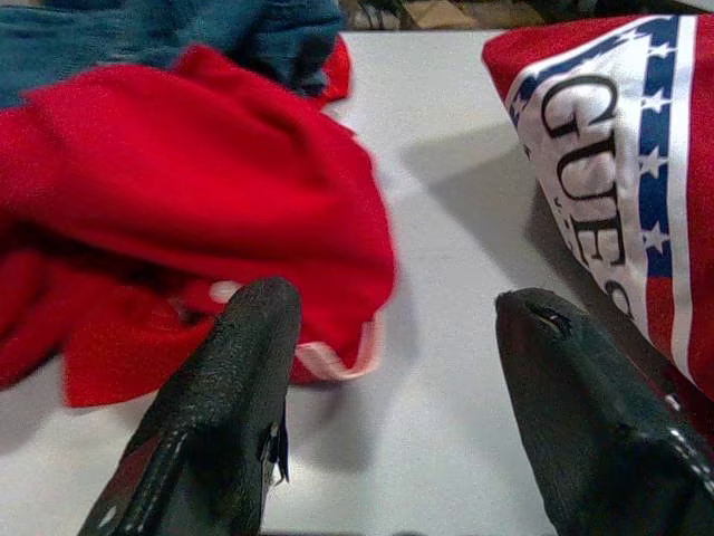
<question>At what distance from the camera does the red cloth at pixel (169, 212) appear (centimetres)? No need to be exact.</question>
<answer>17 cm</answer>
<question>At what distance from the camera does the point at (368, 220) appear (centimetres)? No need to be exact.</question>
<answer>21 cm</answer>
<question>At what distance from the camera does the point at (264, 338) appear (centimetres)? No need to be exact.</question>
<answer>7 cm</answer>
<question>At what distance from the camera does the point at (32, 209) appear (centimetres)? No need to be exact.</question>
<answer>16 cm</answer>
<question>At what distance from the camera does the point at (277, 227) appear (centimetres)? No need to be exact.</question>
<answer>18 cm</answer>
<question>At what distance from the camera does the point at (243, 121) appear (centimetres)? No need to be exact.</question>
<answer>19 cm</answer>
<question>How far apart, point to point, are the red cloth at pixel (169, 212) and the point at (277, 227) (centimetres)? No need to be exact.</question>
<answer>4 cm</answer>
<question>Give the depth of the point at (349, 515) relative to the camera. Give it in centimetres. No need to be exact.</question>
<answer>18 cm</answer>
